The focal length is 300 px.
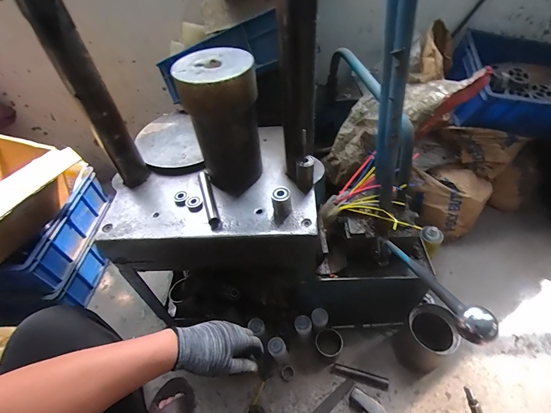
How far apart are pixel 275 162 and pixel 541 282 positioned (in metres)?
0.896

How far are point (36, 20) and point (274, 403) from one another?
0.913m

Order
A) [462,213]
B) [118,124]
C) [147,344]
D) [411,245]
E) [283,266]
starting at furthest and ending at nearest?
[462,213] → [283,266] → [411,245] → [118,124] → [147,344]

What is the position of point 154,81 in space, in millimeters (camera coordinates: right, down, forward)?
(-480, -496, 1196)

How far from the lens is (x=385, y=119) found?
0.549 meters

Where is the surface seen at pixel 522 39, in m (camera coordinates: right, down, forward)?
(0.837, -0.567, 1.021)

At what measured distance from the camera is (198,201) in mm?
655

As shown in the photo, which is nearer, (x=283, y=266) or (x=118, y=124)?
(x=118, y=124)

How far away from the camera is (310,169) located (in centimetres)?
63.2

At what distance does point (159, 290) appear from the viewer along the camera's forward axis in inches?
40.72

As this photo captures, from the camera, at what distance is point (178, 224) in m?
0.629

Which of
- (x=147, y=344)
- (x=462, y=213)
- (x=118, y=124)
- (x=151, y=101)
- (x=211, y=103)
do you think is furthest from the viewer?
(x=151, y=101)

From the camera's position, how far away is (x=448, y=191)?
3.189 ft

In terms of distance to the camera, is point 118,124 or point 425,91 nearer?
point 118,124

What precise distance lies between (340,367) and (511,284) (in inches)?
23.73

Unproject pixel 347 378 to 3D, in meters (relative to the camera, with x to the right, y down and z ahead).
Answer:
(0.188, 0.451, 0.791)

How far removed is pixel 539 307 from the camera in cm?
87.6

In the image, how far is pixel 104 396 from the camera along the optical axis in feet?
1.277

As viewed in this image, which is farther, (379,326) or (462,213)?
(462,213)

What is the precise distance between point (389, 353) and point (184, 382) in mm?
563

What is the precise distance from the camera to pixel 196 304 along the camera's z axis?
2.899 ft

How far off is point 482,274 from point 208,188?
899 mm

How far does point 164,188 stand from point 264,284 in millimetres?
392
